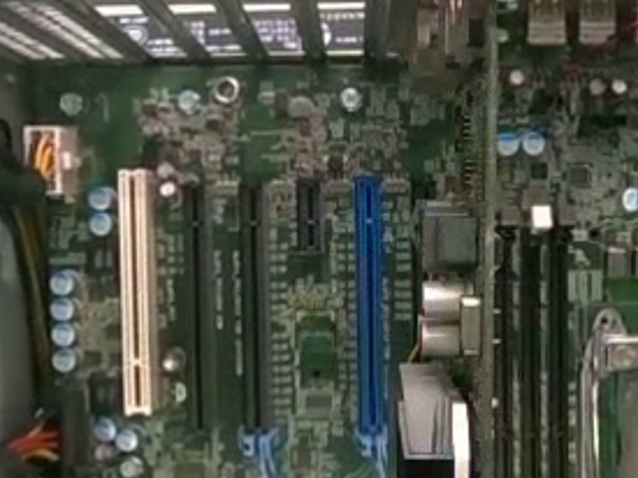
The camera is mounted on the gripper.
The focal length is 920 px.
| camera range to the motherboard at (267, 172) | 335 mm |
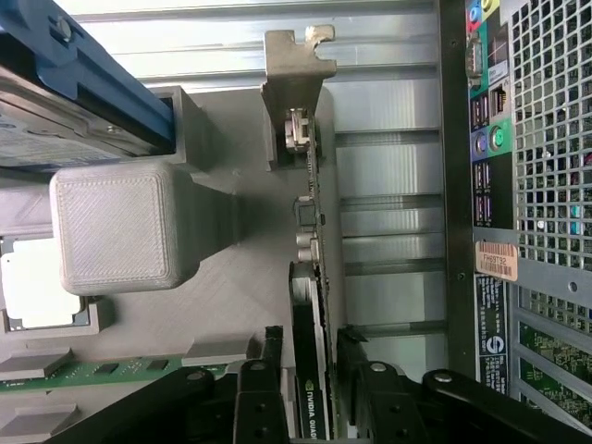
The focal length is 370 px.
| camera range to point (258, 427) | 75 mm |
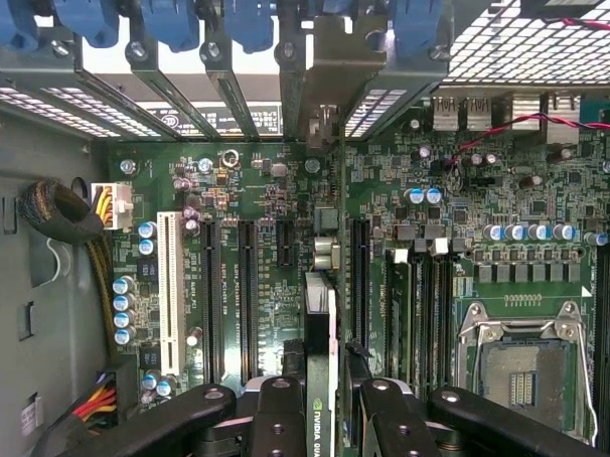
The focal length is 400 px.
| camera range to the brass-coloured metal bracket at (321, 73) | 113 mm |
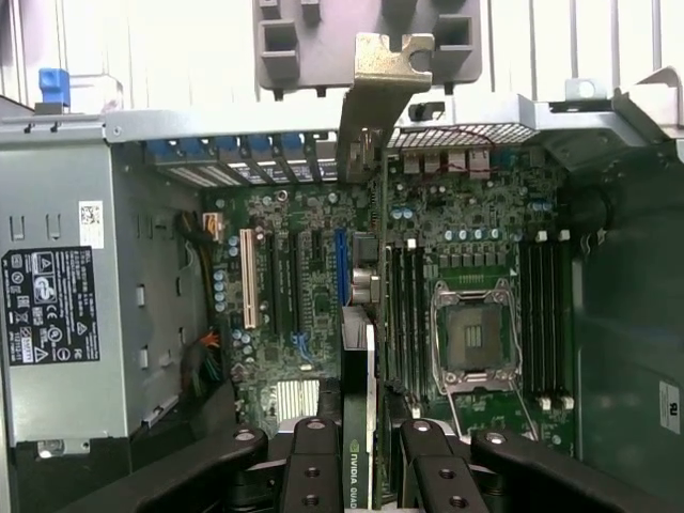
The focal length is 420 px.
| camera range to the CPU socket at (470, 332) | 377 mm |
